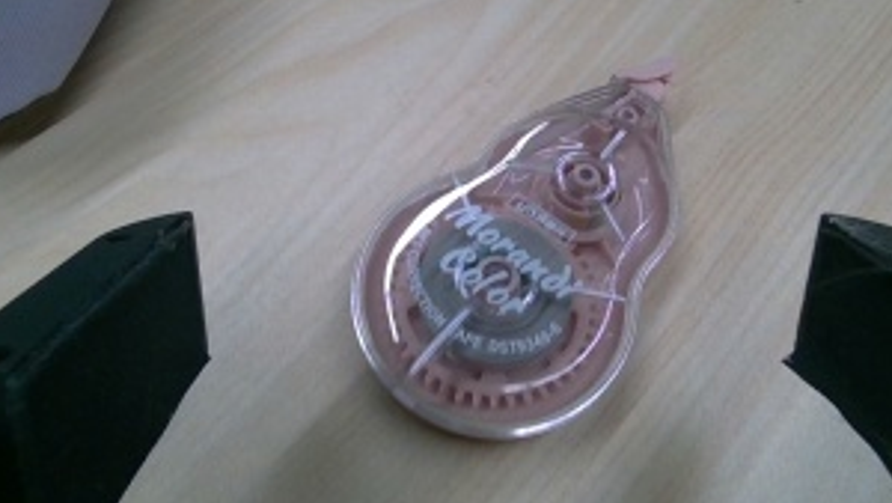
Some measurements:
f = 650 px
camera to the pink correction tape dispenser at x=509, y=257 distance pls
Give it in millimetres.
116 mm

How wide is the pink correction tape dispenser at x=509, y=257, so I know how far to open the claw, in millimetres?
68 mm

